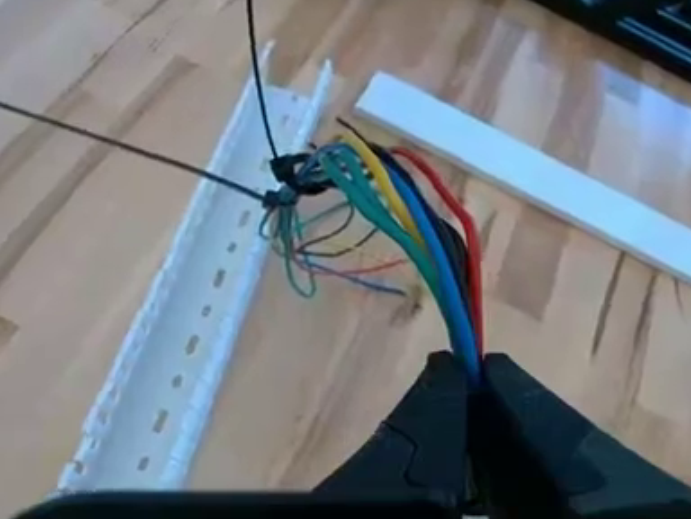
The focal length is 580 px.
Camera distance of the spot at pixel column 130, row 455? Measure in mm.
361 mm.
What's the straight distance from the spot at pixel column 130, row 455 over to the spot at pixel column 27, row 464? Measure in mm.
55 mm.
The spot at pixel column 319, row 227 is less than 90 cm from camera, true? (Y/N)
Y.
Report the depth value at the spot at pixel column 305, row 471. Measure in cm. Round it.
37 cm.
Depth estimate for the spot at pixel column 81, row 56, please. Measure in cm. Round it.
50 cm.
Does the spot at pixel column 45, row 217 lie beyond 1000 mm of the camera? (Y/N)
N.
